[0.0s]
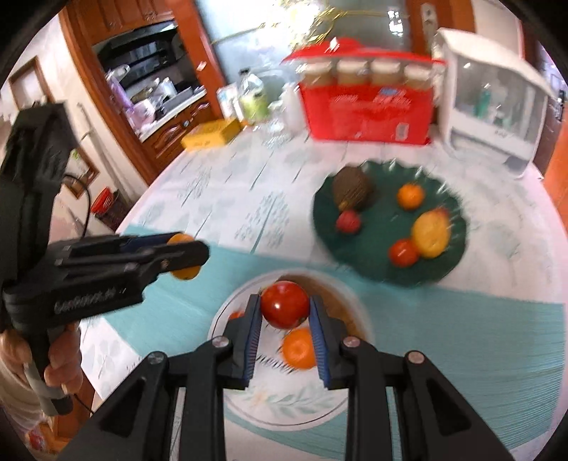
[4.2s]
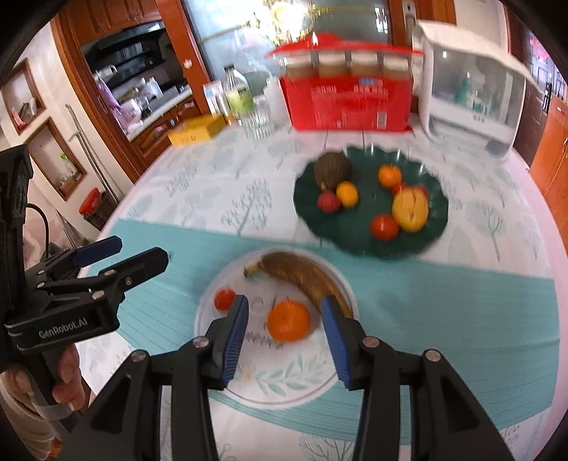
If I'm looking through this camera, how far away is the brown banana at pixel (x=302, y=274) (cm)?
The camera is 23.5 cm from the brown banana at pixel (x=302, y=274).
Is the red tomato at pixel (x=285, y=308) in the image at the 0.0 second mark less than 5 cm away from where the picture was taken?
no
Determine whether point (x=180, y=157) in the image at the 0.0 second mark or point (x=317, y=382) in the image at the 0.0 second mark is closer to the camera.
Should be point (x=317, y=382) in the image at the 0.0 second mark.
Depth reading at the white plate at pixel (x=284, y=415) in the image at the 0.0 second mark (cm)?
About 18.3 cm.
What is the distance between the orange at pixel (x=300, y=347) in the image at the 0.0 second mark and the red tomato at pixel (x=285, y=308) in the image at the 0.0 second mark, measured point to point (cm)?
roughly 10.9 cm
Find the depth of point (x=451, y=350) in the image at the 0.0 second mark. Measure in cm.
Somewhere near 17.4 cm.
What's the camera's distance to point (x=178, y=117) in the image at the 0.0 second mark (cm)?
The camera is 128.9 cm from point (x=178, y=117) in the image at the 0.0 second mark.
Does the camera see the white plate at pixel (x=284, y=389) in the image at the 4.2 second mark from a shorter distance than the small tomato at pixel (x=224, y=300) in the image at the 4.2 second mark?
yes
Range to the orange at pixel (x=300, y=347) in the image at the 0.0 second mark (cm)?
Close to 19.6 cm.
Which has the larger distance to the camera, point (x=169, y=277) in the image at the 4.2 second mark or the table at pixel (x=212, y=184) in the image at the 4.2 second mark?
The table at pixel (x=212, y=184) in the image at the 4.2 second mark is the farther one.
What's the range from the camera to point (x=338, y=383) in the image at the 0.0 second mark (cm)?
Estimated at 6.6 cm.
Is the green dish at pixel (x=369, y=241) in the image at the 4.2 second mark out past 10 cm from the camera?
yes
